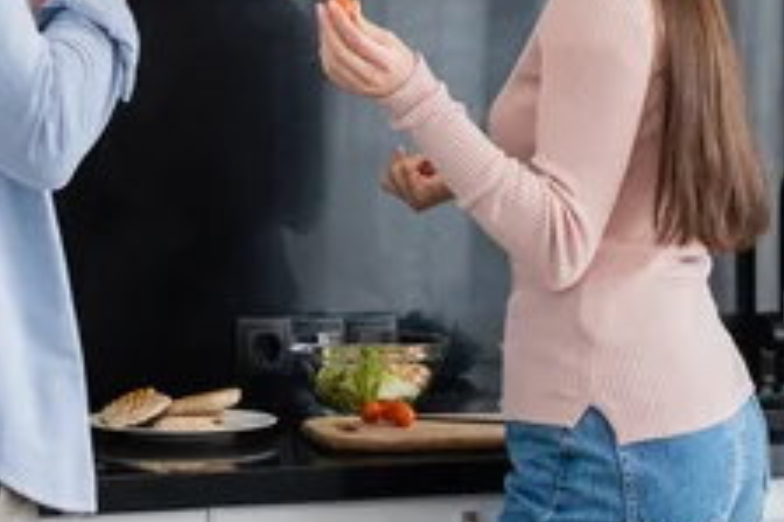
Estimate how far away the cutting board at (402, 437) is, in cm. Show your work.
Endpoints: (304, 434), (504, 437)
Physical span ≈ 22.3 cm
Span in pixels = √((504 - 304)² + (437 - 434)²) = 200 px
Focal length ≈ 2800 px
Distance from the camera = focal length × physical span / span in pixels = 2800 × 22.3 / 200 = 312.2 cm
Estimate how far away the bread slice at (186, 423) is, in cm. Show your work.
Endpoints: (150, 427), (224, 420)
Physical span ≈ 8.4 cm
Span in pixels = √((224 - 150)² + (427 - 420)²) = 74 px
Distance from the camera = focal length × physical span / span in pixels = 2800 × 8.4 / 74 = 317.8 cm
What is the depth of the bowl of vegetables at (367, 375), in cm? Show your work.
Endpoints: (305, 365), (442, 361)
Physical span ≈ 16.2 cm
Span in pixels = √((442 - 305)² + (365 - 361)²) = 137 px
Distance from the camera = focal length × physical span / span in pixels = 2800 × 16.2 / 137 = 331.1 cm
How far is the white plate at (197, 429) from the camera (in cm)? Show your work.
Endpoints: (100, 441), (279, 422)
Physical span ≈ 20.4 cm
Span in pixels = √((279 - 100)² + (441 - 422)²) = 180 px
Distance from the camera = focal length × physical span / span in pixels = 2800 × 20.4 / 180 = 317.3 cm
